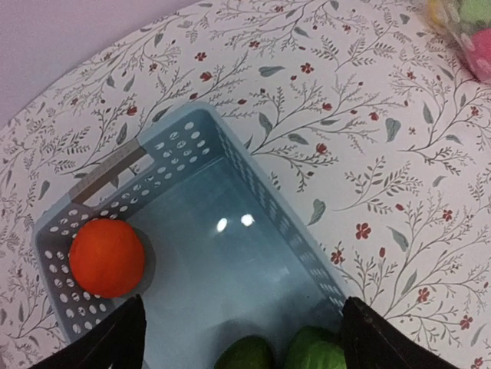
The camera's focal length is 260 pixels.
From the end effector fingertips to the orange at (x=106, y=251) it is 15.4 cm.
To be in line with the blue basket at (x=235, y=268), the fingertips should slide 0.7 cm left.
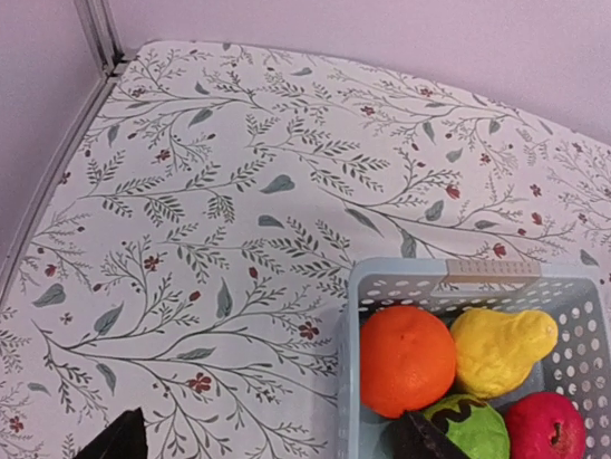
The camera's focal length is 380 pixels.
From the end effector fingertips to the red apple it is 22.0 cm.
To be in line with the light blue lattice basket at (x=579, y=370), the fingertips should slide 24.3 cm right.
